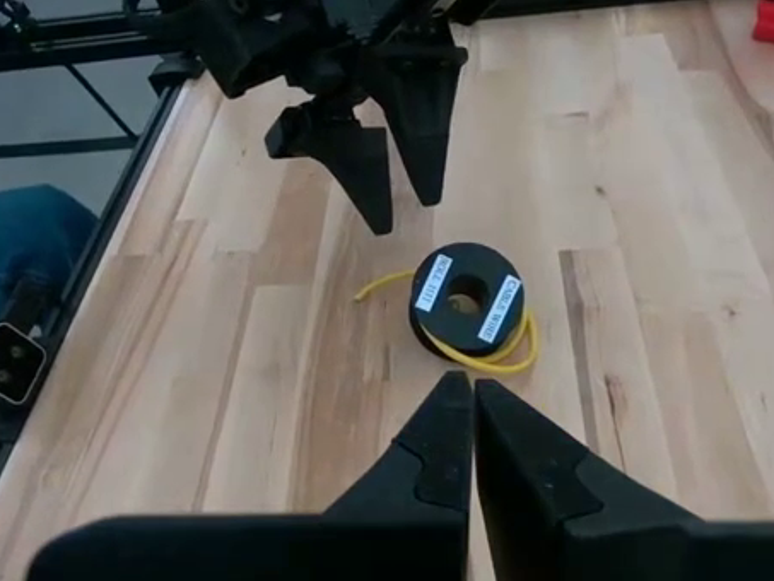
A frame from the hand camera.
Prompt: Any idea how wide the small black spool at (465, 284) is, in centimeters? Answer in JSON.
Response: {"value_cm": 6.8}

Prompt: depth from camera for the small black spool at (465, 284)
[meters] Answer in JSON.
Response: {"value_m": 0.343}

